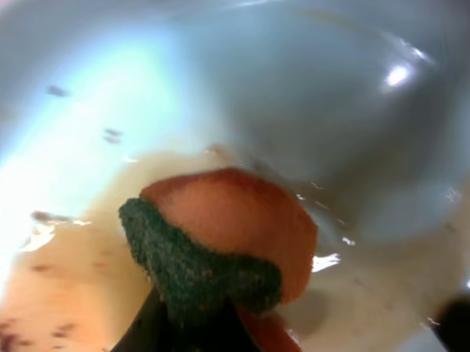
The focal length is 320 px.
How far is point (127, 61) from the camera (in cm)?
6.8
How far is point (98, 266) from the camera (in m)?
0.091
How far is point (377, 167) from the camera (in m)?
0.084
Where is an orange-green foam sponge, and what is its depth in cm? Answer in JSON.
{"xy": [220, 229], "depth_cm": 7.8}
